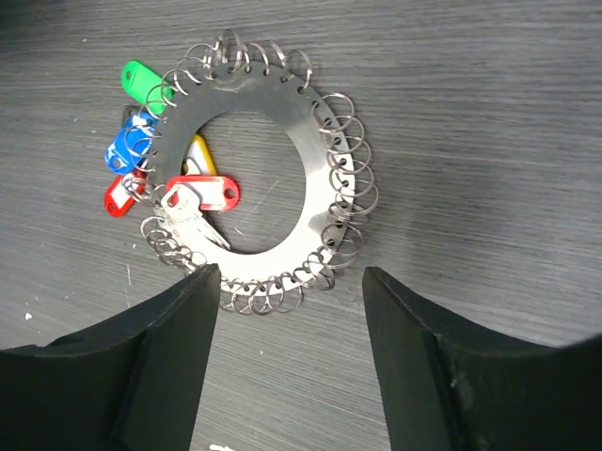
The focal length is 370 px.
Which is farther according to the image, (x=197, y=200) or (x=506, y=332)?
(x=197, y=200)

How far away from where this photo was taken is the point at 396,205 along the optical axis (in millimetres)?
191

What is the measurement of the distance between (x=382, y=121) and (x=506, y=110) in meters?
0.056

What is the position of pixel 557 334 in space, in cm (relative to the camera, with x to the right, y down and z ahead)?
(12.2, 4.9, 17.0)

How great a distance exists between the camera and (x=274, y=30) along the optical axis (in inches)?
8.00

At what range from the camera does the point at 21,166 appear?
31.8cm

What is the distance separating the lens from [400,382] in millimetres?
101

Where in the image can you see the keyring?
[319,160]

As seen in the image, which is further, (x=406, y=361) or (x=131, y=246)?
(x=131, y=246)

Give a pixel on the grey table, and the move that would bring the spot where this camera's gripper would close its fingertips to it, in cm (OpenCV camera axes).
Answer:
[489, 113], offset (9.1, -7.1, 1.8)

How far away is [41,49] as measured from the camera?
0.930 ft

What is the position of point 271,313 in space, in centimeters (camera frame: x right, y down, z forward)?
(-1.6, 5.3, 23.4)

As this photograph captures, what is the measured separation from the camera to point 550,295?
169mm

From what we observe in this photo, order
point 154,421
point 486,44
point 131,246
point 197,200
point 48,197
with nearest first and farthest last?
point 154,421 → point 486,44 → point 197,200 → point 131,246 → point 48,197

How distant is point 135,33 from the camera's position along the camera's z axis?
0.798ft

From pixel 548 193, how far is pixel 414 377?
123mm

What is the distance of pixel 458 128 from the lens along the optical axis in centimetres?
17.3

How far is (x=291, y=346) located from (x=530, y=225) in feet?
0.488

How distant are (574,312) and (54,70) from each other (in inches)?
14.57
